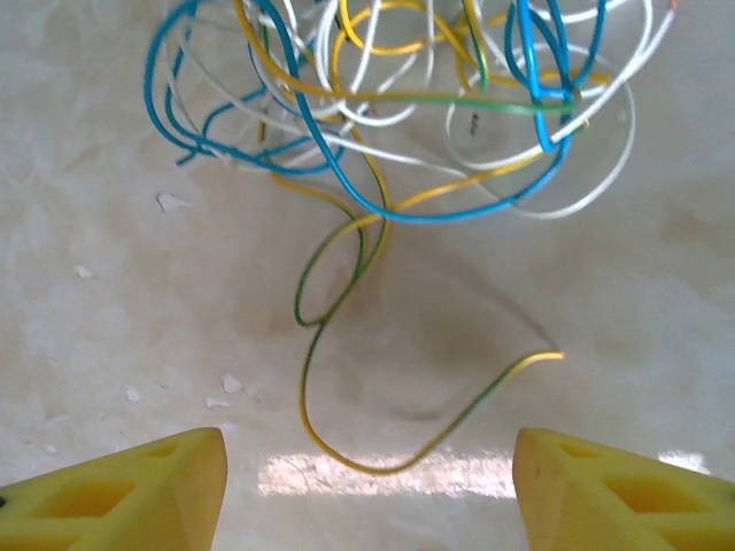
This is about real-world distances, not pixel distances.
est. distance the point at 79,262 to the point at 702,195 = 218 millimetres.
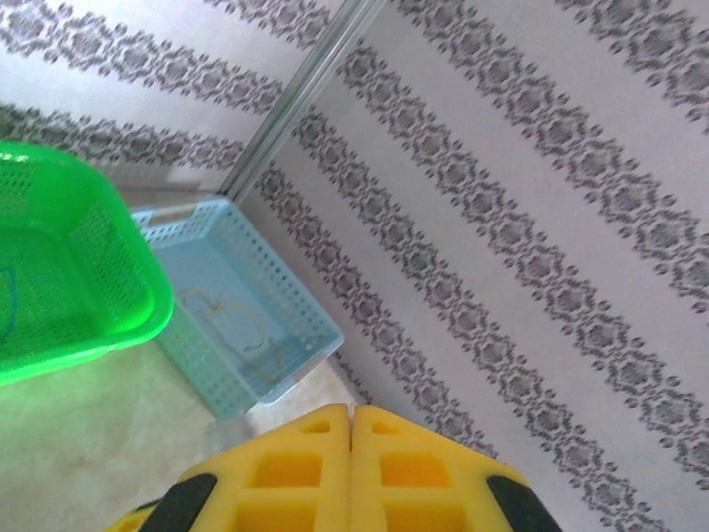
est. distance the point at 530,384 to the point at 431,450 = 627 millimetres.
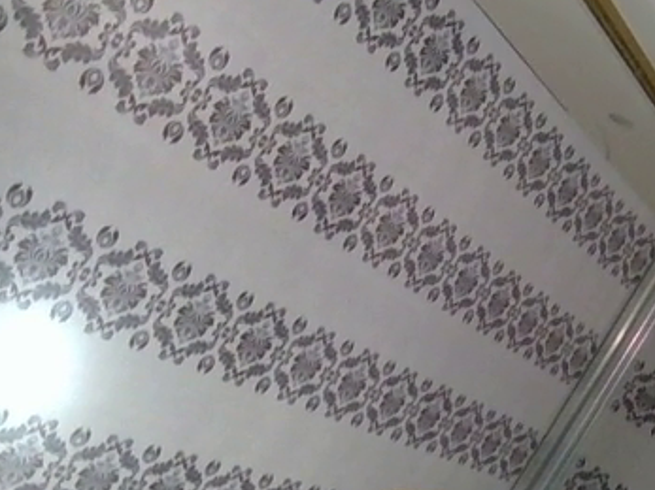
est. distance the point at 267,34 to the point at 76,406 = 281 millimetres.
